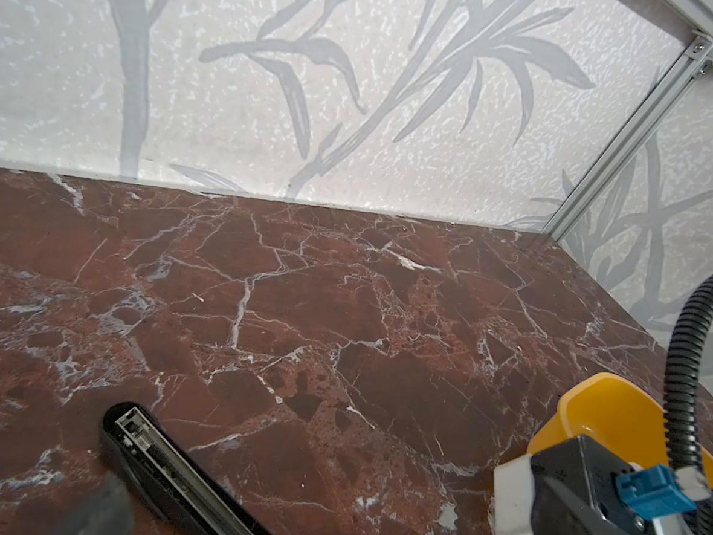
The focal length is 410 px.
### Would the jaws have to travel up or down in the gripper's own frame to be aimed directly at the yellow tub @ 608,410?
down

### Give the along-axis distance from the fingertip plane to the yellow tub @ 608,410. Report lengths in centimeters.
24.5 cm

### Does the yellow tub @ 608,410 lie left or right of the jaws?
right

